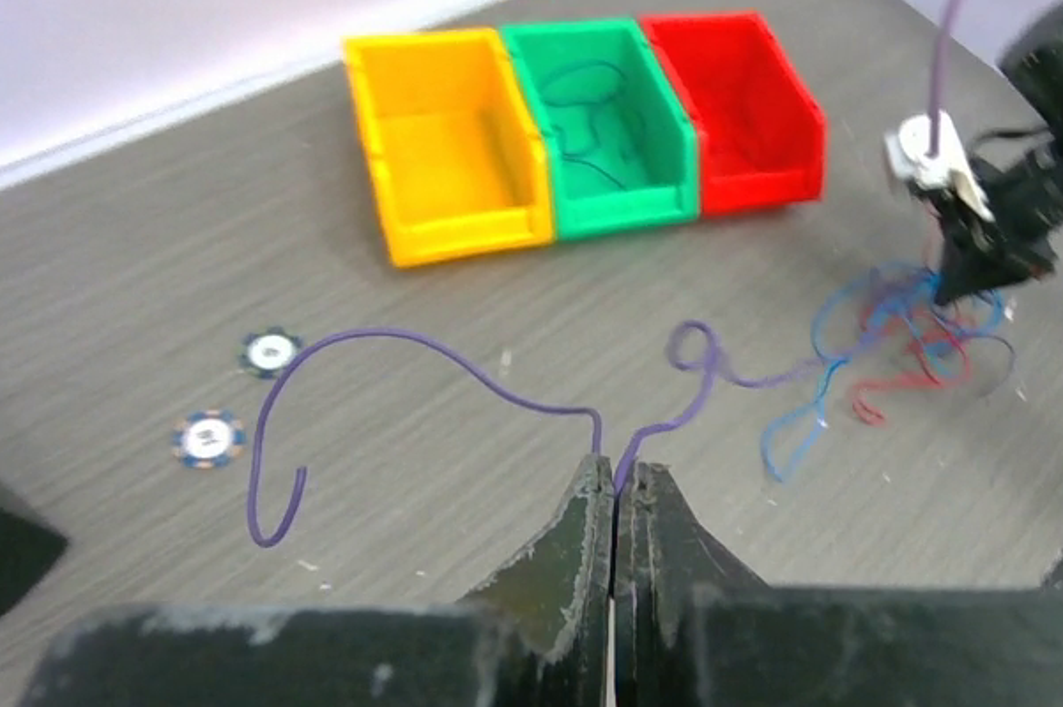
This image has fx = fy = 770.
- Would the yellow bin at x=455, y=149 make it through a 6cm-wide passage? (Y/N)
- N
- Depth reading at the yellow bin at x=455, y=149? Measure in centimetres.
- ~64.5cm
